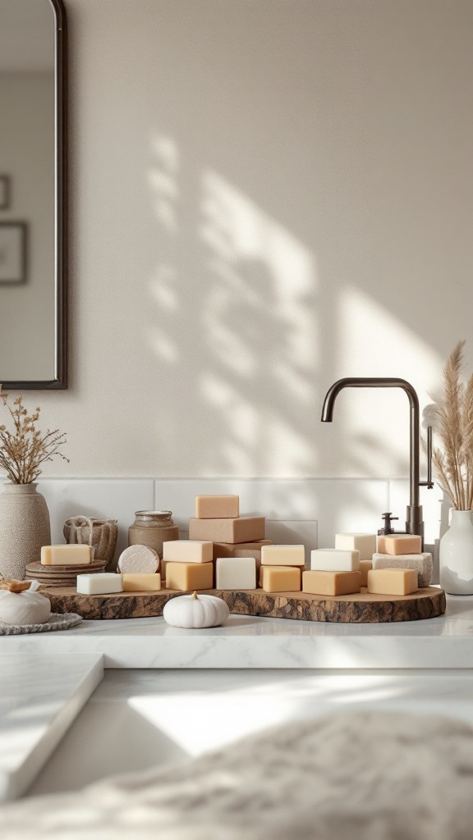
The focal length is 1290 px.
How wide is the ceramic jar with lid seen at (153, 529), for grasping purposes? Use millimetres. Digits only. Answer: 79
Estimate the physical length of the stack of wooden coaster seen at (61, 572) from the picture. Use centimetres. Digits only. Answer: 12.2
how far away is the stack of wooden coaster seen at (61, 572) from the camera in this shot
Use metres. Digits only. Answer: 1.950
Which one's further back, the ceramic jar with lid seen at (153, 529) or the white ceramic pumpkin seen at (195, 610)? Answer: ceramic jar with lid
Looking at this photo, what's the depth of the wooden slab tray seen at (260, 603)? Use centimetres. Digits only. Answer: 188.1
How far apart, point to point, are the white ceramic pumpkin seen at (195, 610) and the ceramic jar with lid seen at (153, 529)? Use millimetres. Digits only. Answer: 302
